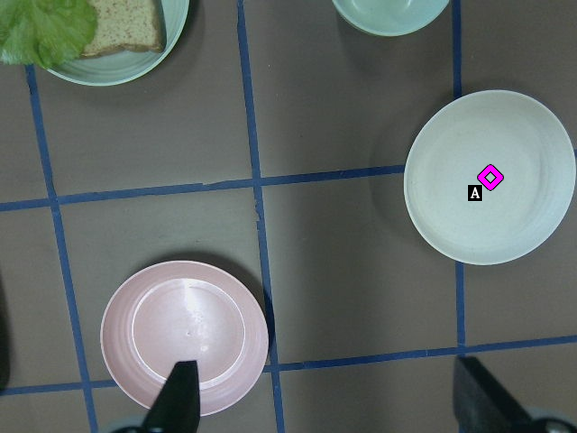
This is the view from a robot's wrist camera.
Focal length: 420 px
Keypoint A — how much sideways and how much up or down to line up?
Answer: 22.7 centimetres to the right; 7.0 centimetres up.
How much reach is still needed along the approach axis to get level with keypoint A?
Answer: 34.9 centimetres.
